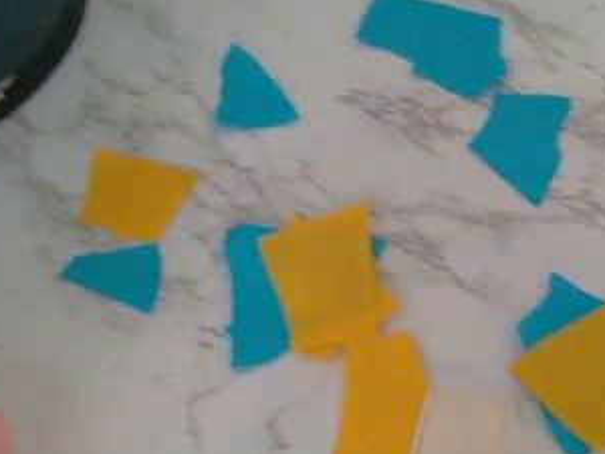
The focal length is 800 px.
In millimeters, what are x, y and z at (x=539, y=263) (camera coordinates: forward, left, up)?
(350, -107, -16)

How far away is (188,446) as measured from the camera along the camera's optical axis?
0.33 metres

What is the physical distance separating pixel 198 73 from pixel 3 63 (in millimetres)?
102

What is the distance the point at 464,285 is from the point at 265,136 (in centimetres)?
13.6

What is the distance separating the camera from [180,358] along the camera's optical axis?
354 mm

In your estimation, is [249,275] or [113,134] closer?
[249,275]

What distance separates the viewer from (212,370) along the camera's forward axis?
13.69 inches

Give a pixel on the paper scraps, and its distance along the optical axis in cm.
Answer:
(351, 277), 35.9 cm

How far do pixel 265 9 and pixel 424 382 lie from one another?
25.3 centimetres

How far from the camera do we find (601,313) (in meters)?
0.33

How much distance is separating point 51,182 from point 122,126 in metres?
0.05

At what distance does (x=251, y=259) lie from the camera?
0.38 m

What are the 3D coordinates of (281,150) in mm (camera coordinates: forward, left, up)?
(412, 10, 39)

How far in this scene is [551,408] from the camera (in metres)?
0.31

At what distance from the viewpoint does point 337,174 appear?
397 mm

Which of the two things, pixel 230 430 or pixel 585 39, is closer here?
pixel 230 430

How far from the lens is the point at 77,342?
0.37m

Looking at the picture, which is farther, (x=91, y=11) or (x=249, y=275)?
(x=91, y=11)
